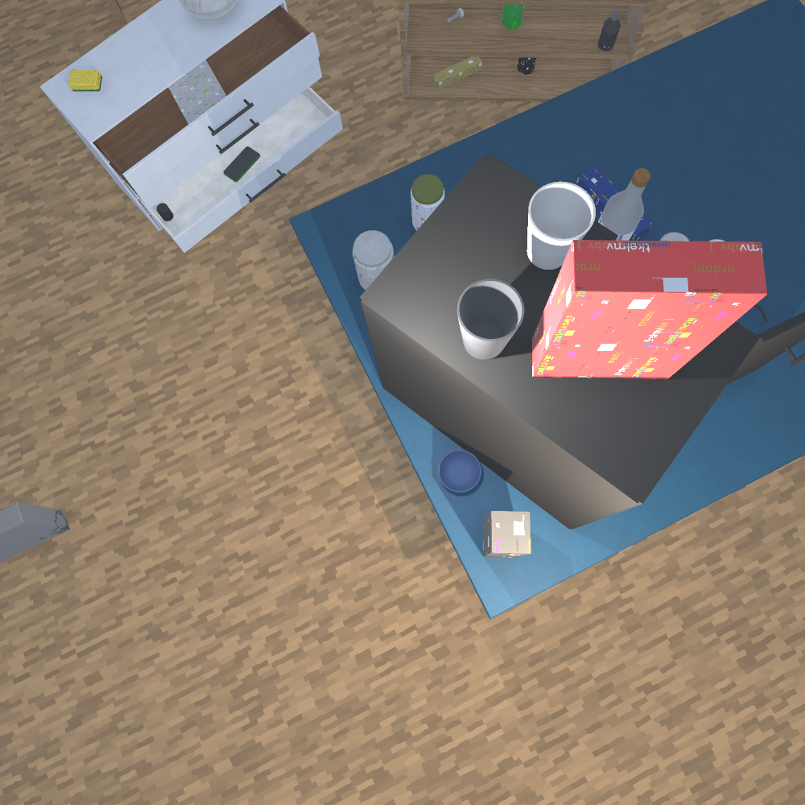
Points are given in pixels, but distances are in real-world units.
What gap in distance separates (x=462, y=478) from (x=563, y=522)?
0.223 metres

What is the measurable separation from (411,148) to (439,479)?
1626mm

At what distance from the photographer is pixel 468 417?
3.768 feet

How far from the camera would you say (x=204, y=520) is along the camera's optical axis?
219.8 centimetres

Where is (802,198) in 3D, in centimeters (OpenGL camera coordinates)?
(92.6, 47.2, -152.7)

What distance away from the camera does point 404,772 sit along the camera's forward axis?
1976 millimetres

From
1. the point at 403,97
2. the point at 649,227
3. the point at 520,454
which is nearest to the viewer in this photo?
the point at 520,454

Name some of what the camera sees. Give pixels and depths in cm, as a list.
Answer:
- jar (371, 255): 137.9 cm
- bowl (460, 471): 139.4 cm

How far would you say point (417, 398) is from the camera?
1298 millimetres

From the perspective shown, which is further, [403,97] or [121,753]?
[403,97]

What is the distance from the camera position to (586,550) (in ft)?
4.413

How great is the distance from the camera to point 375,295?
1000 mm

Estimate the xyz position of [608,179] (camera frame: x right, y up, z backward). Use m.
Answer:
(0.475, 0.512, -1.519)

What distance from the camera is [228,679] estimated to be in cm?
206.5

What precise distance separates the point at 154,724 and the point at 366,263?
1.603 metres

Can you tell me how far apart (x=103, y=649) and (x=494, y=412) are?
1730 millimetres

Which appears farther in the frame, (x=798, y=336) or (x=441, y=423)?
(x=441, y=423)

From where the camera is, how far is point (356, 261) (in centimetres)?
139.7
